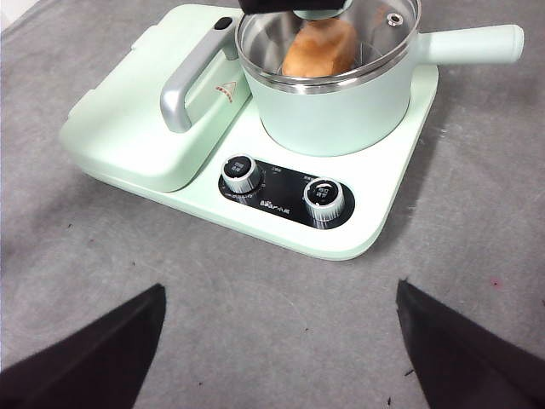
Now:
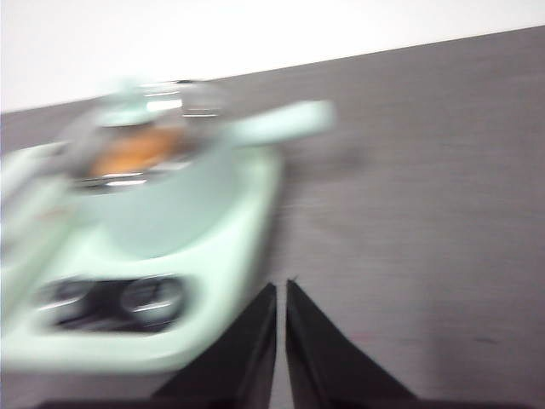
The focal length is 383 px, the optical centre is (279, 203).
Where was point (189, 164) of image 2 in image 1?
[371, 77]
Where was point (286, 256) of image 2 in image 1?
[425, 183]
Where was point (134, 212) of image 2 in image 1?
[306, 115]
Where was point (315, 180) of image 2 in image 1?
[470, 107]
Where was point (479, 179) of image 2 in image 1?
out of view
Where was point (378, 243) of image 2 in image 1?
[529, 194]
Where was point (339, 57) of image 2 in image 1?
out of view
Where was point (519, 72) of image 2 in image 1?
out of view
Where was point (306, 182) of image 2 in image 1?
[459, 107]
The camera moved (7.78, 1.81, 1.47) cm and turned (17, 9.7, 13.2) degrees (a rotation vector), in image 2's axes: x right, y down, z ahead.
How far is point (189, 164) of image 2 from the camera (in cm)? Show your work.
Match in image 1: (371, 77)
Lens distortion: small
Corrected for the turn = (371, 77) rotated by (-17, -9.7, -13.2) degrees = (285, 187)
Parallax in x = 285 - 189 = 96 px
Pixels from centre = 285 - 279 = 6 px
Depth = (focal length × move right - pixels from centre × move ahead) / parallax = (383 × 7.78 - 6 × 1.47) / 96 = (2979.74 - 8.82) / 96 = 2970.92 / 96 = 30.9 cm
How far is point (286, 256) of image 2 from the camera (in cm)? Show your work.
Match in image 1: (425, 183)
Lens distortion: small
Corrected for the turn = (425, 183) rotated by (-17, -9.7, -13.2) degrees = (361, 271)
Parallax in x = 361 - 286 = 75 px
Pixels from centre = 361 - 279 = 82 px
Depth = (focal length × move right - pixels from centre × move ahead) / parallax = (383 × 7.78 - 82 × 1.47) / 75 = (2979.74 - 120.54) / 75 = 2859.2 / 75 = 38.1 cm
